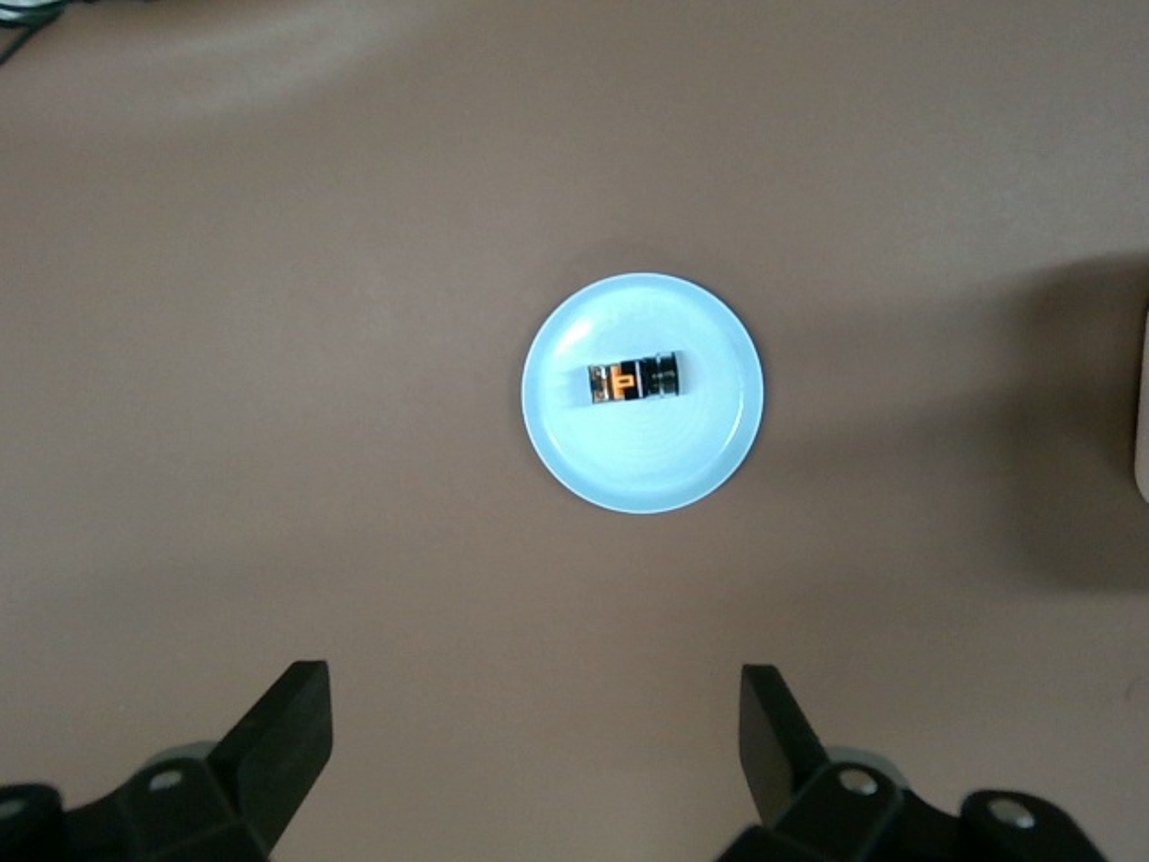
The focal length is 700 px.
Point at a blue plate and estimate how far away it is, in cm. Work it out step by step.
Position in the image: (593, 449)
Endpoints: (521, 393), (763, 393)
Span in the image = 763 − 521 = 242 px
Real span ≈ 18.7 cm
Distance = focal length × real span ÷ span in the image = 700 × 18.7 ÷ 242 = 54.1 cm
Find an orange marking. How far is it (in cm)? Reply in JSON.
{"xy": [616, 383], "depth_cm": 51.9}
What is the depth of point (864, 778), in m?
0.104
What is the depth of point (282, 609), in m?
0.618
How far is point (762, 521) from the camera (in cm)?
55.9
